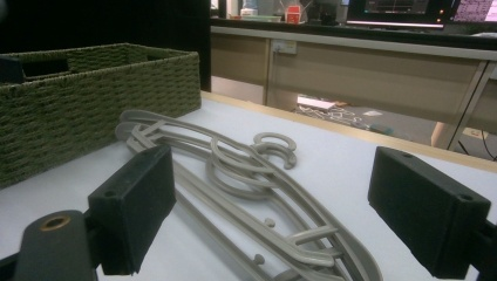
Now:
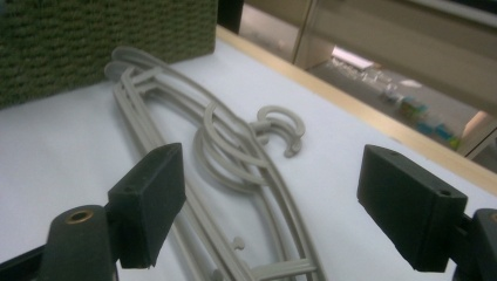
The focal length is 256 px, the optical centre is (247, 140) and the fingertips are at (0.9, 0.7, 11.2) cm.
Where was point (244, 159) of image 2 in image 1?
[254, 170]
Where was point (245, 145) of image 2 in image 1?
[250, 162]
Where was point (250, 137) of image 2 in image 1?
[253, 155]
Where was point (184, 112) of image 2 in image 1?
[191, 152]
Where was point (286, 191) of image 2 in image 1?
[296, 185]
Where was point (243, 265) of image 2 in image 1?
[277, 234]
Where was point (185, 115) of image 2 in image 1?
[194, 155]
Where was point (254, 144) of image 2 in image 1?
[258, 159]
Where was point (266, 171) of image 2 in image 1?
[274, 176]
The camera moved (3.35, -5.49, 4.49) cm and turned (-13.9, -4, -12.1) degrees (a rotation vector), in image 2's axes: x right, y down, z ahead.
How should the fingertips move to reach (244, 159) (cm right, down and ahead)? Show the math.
Same point in image 1: (254, 170)
Lens distortion: small
With the camera's turn undone = (254, 170) rotated by (13.9, 4, 12.1) degrees = (272, 111)
Shift in y = 111 - 159 = -48 px
Pixels from centre = 111 - 140 = -29 px
Depth = (focal length × move down - pixels from centre × move ahead) / shift = (256 × (-5.49) - (-29) × 4.49) / (-48) = (-1405.44 - (-130.21)) / (-48) = -1275.23 / (-48) = 26.6 cm
Right of the camera = (x - centre x) × depth / focal length = (244 - 247) × 26.6 / 256 = -0.3 cm
Down from the camera = (y - centre y) × depth / focal length = (159 - 140) × 26.6 / 256 = 2.0 cm
From the fingertips = (right, down, depth) - fingertips = (-0.3, 2.0, 26.6) - (0.9, 0.7, 11.2) = (-1.2, 1.3, 15.4) cm
Is that point where the fingertips would close? no
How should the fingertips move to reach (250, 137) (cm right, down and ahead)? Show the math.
Same point in image 1: (253, 155)
Lens distortion: small
With the camera's turn undone = (253, 155) rotated by (13.9, 4, 12.1) degrees = (274, 96)
Shift in y = 96 - 137 = -41 px
Pixels from centre = 96 - 140 = -44 px
Depth = (focal length × move down - pixels from centre × move ahead) / shift = (256 × (-5.49) - (-44) × 4.49) / (-41) = (-1405.44 - (-197.56)) / (-41) = -1207.88 / (-41) = 29.5 cm
Right of the camera = (x - centre x) × depth / focal length = (250 - 247) × 29.5 / 256 = 0.3 cm
Down from the camera = (y - centre y) × depth / focal length = (137 - 140) × 29.5 / 256 = -0.3 cm
From the fingertips = (right, down, depth) - fingertips = (0.3, -0.3, 29.5) - (0.9, 0.7, 11.2) = (-0.6, -1.0, 18.3) cm
Is that point where the fingertips would close? no
